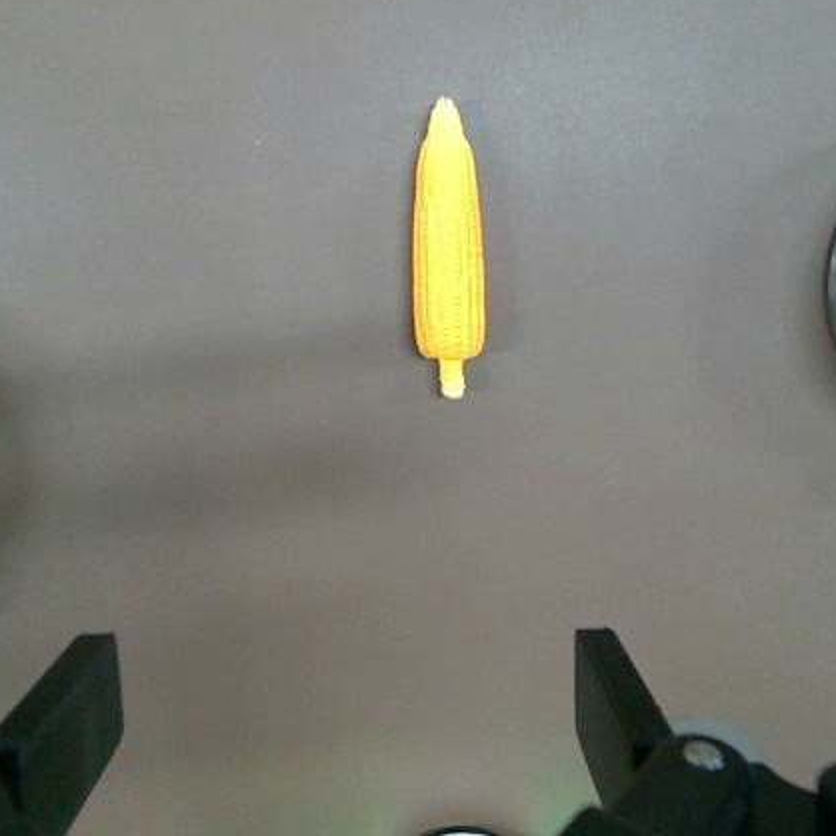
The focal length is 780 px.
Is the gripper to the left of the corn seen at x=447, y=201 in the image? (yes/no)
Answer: yes
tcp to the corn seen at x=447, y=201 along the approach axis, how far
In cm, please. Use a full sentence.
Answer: The remaining forward travel before the fingers are even with the corn seen at x=447, y=201 is 37.6 cm.
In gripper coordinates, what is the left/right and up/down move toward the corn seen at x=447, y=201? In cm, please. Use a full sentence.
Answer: To line the gripper up with the corn seen at x=447, y=201 in its own frame, it should move 4.5 cm to the right and 12.4 cm up.
